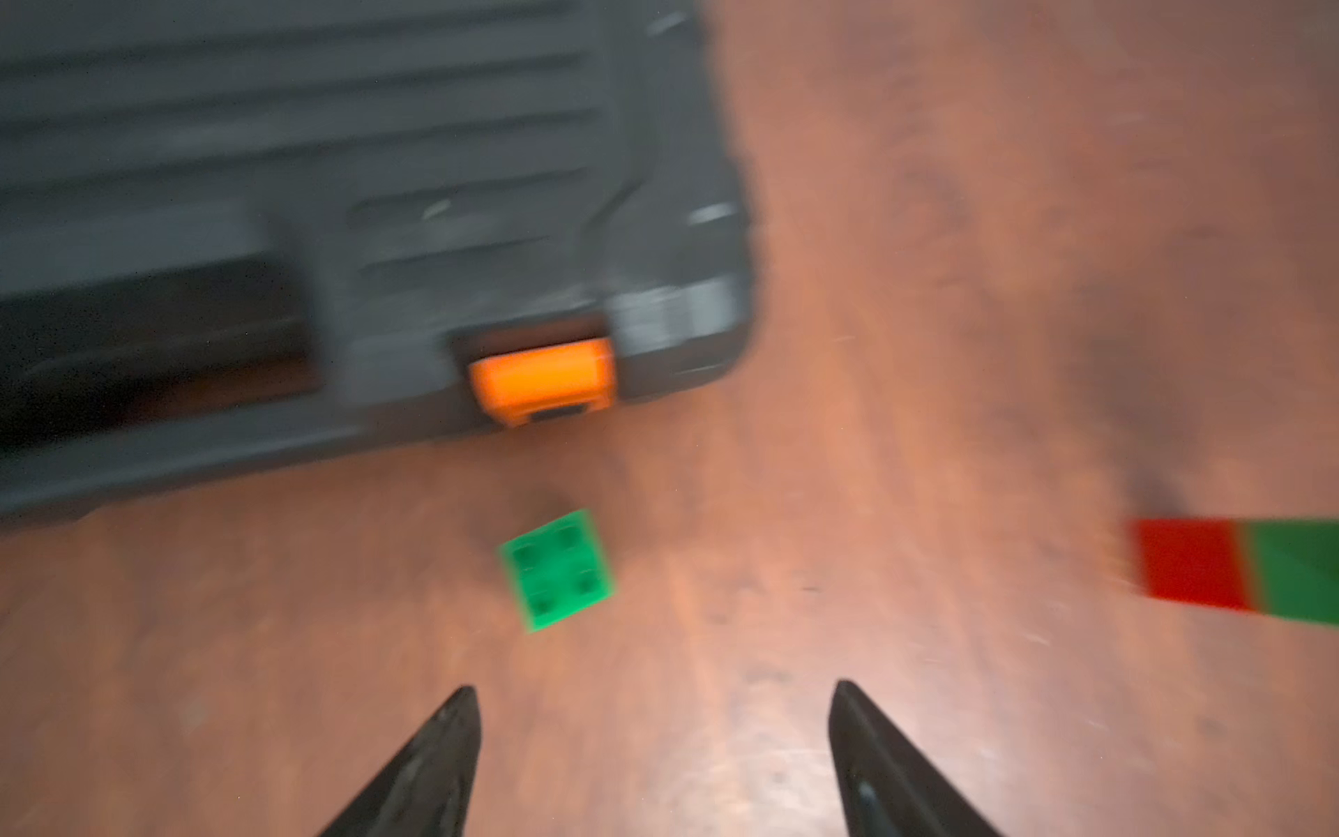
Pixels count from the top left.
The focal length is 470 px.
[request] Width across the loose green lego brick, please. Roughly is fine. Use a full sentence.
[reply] Side to side, the width of the loose green lego brick is about 3 centimeters.
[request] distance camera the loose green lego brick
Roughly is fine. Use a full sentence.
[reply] The depth of the loose green lego brick is 17 centimeters.
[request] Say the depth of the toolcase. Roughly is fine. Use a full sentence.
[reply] The toolcase is at a depth of 13 centimeters.
